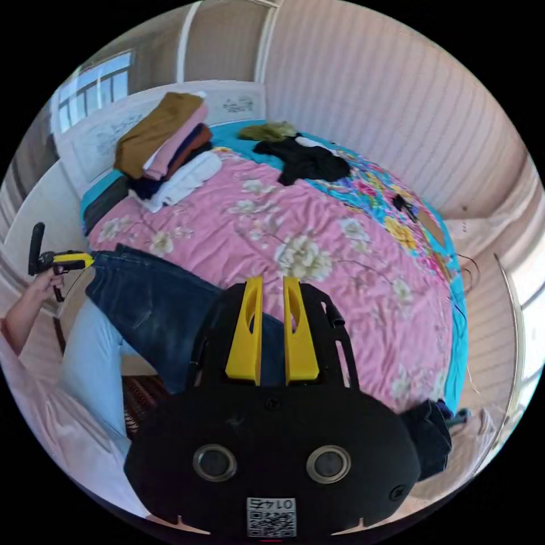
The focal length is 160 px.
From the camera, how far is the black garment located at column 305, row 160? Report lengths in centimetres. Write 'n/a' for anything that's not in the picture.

63.4

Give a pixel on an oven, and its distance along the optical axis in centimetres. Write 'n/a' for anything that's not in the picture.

n/a

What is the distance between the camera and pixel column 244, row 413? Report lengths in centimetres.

4.1

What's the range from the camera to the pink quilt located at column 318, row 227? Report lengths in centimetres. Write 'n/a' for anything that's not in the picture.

43.7

